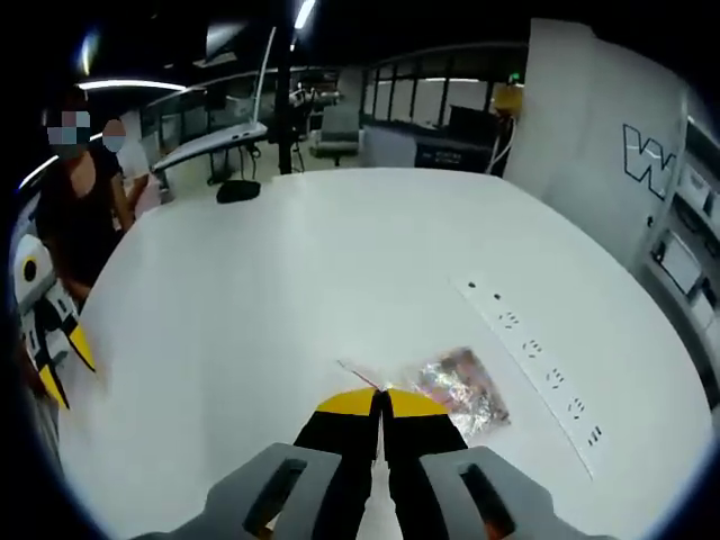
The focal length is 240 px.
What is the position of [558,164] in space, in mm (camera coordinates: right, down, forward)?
(1592, -978, 1395)

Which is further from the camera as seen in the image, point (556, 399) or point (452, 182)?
point (452, 182)

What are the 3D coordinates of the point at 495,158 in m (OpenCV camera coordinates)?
(1.227, -1.209, 1.928)

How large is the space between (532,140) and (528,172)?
32.9 centimetres

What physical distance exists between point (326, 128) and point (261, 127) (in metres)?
2.387

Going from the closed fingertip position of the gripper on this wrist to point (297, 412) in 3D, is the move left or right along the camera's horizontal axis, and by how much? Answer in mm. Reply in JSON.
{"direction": "left", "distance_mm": 65}

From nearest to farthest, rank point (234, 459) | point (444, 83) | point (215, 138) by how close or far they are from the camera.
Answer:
point (234, 459) → point (215, 138) → point (444, 83)

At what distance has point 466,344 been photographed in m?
0.202

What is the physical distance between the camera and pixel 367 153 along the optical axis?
7.941 ft

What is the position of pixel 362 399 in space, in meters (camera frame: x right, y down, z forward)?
(-0.004, 0.051, 0.091)

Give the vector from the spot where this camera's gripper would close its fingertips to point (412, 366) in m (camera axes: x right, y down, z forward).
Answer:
(0.021, 0.016, 0.056)

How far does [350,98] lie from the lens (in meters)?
3.793

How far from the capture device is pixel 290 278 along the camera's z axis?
0.813 ft

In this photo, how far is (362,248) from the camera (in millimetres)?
303

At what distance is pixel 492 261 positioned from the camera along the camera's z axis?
1.023 feet

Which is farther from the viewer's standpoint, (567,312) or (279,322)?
(567,312)

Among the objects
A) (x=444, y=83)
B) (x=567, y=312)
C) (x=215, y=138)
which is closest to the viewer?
(x=567, y=312)

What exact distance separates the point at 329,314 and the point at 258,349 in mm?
73

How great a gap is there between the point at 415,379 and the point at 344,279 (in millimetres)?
130

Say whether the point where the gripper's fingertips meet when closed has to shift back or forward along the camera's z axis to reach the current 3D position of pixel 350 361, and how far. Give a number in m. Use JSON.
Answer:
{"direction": "forward", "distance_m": 0.055}

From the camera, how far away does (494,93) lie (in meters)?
2.139

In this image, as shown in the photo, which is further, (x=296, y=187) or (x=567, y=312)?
(x=296, y=187)

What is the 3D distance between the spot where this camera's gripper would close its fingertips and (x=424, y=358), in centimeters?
7.1

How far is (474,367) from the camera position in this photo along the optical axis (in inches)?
7.27

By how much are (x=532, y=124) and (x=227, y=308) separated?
2468 millimetres

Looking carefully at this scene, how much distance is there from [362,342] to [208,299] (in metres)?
0.170

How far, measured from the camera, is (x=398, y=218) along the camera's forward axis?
376 millimetres
